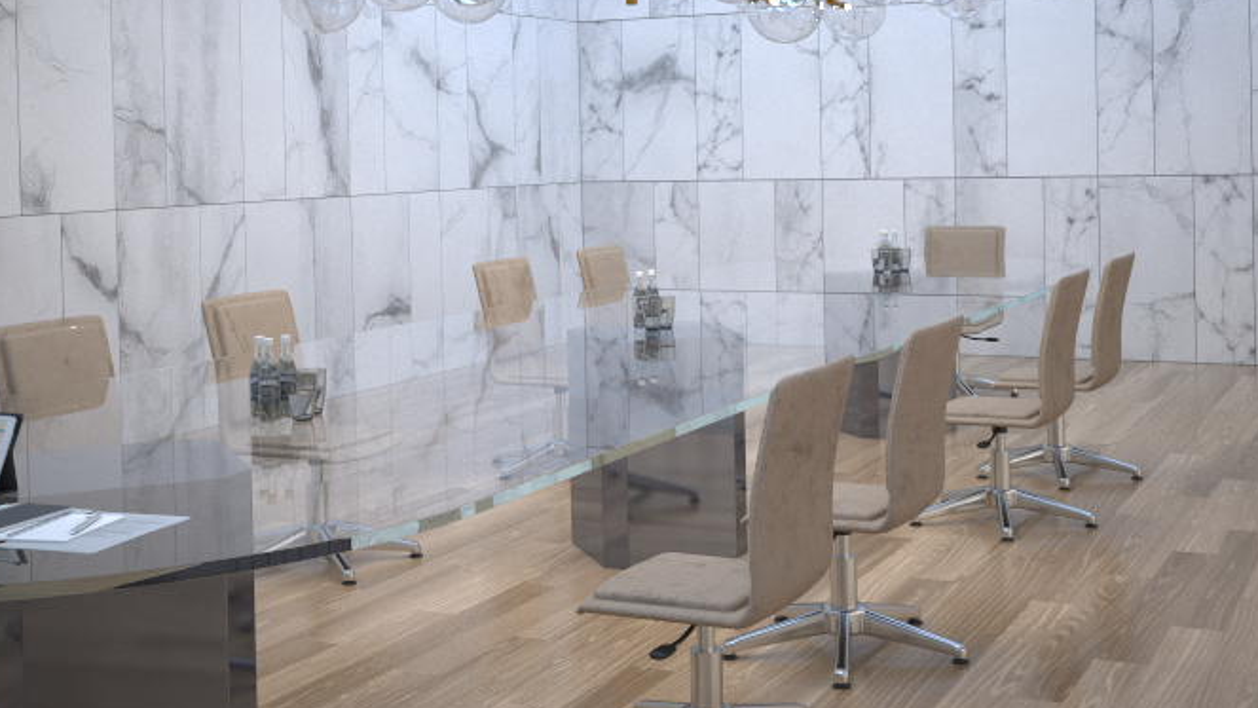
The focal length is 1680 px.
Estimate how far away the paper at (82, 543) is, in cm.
309.4
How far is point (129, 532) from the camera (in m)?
3.093
